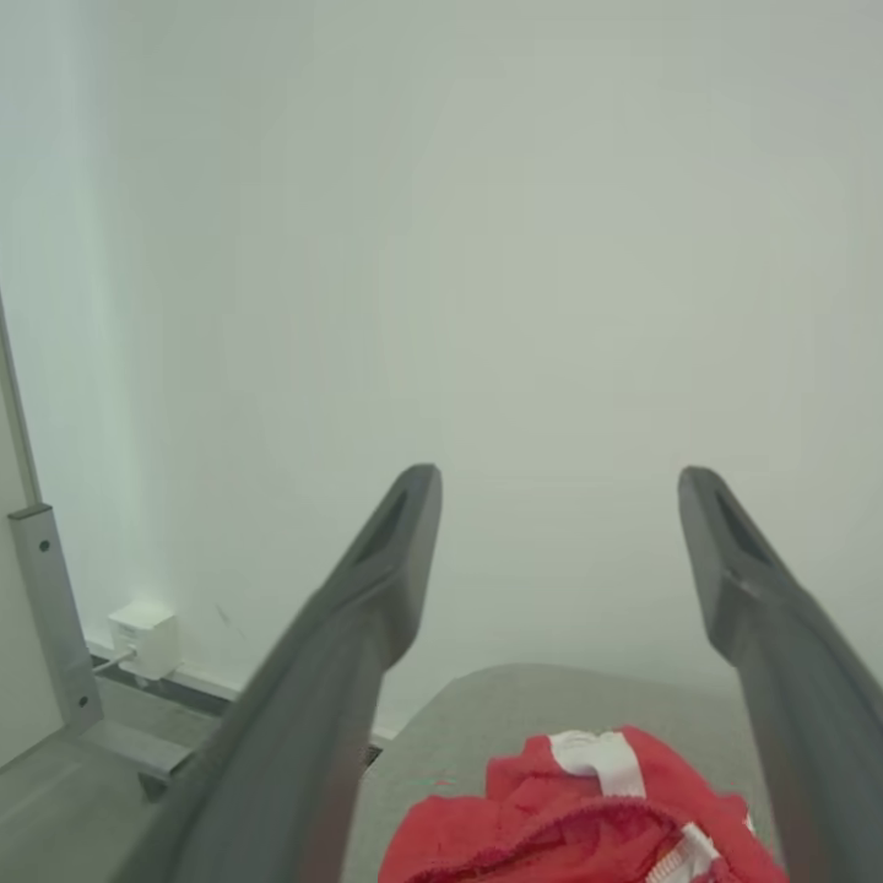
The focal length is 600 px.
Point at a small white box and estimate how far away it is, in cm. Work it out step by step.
Location: (145, 633)
Edge pixels: (140, 601), (149, 678)
Apparent size = √((149 - 140)² + (678 - 601)²) = 78 px
Real size ≈ 10.8 cm
Distance = focal length × real size / apparent size = 600 × 10.8 / 78 = 83.1 cm
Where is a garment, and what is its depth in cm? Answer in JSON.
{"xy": [597, 811], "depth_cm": 25.9}
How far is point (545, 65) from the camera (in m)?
0.52
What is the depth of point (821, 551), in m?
0.52
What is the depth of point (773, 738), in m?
0.07
